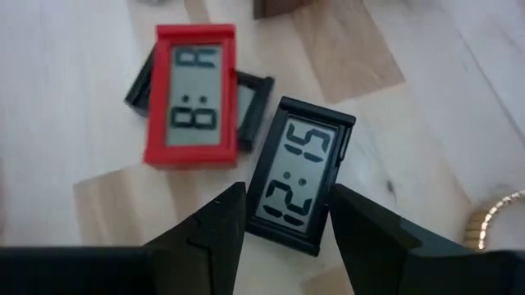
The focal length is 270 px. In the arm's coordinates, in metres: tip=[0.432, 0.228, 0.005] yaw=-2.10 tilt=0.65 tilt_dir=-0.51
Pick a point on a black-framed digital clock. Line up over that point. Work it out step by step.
Black-framed digital clock: pixel (297, 175)
Spot straight below the gripper: (287, 194)
Offset right in the picture ≈ 0.004 m
Offset up in the picture ≈ 0.008 m
Picture right, in the arm's axes = (cos(yaw), sin(yaw)) = (cos(-2.10), sin(-2.10)) = (-0.505, -0.863)
Picture up, in the arm's axes = (-sin(yaw), cos(yaw)) = (0.863, -0.505)
Move = offset right × picture right + offset up × picture up = 0.004 × (-0.505, -0.863) + 0.008 × (0.863, -0.505) = (0.005, -0.007) m
New position = tip + move = (0.432, 0.228) + (0.005, -0.007) = (0.437, 0.221) m
Distance to move = √(0.005² + (-0.007)²) = 0.009 m
Lined up before moving (within 0.02 m)? 0.009 < 0.02, so yes
